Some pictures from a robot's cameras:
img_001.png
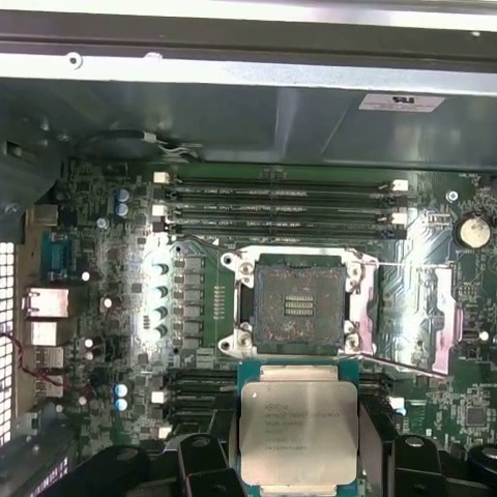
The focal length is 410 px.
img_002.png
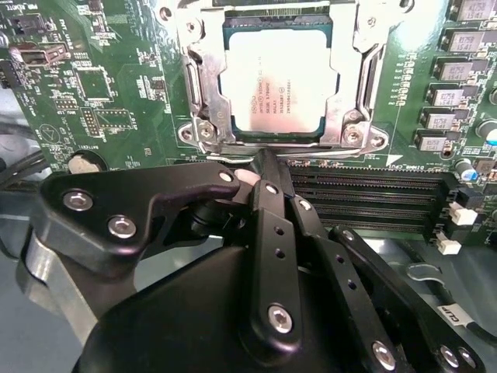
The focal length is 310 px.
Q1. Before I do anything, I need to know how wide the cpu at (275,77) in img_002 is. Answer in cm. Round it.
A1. Probably around 5 cm.

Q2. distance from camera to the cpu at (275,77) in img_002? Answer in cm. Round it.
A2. Its depth is about 13 cm.

